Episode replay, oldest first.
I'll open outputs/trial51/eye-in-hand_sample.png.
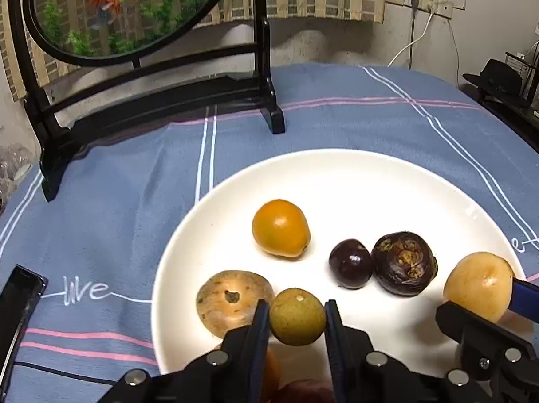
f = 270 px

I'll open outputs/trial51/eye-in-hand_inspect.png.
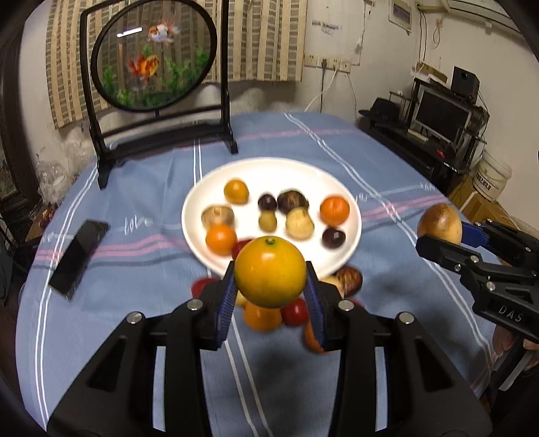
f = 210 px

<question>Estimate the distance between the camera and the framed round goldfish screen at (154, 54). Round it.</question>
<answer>30 centimetres.</answer>
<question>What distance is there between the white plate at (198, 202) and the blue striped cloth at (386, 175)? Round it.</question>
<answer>39 centimetres.</answer>
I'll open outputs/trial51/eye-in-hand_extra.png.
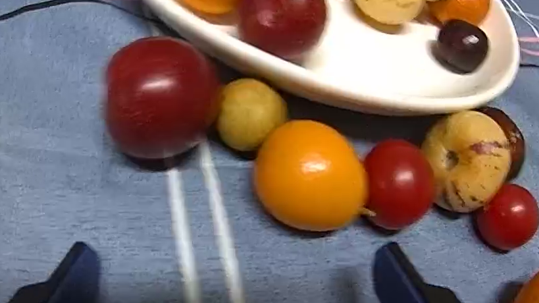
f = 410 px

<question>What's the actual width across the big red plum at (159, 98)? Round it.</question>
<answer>4 centimetres.</answer>
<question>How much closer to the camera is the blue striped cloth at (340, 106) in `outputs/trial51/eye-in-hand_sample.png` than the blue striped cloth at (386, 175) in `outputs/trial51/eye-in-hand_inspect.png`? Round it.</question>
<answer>6 centimetres.</answer>
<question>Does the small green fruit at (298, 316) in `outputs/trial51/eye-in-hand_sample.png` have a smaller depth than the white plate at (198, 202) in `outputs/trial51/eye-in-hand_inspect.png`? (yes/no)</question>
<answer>Yes.</answer>
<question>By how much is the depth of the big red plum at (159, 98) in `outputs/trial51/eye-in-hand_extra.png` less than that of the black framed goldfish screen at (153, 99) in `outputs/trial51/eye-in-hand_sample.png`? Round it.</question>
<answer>18 centimetres.</answer>
